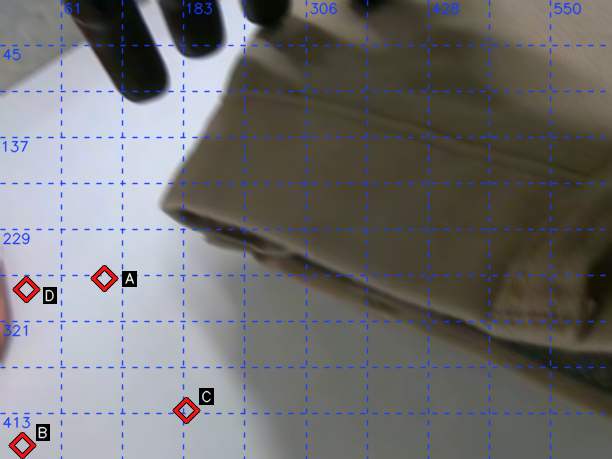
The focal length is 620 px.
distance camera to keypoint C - 17cm
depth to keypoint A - 25cm
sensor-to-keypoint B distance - 20cm
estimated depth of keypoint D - 27cm
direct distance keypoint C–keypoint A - 9cm
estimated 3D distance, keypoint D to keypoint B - 9cm
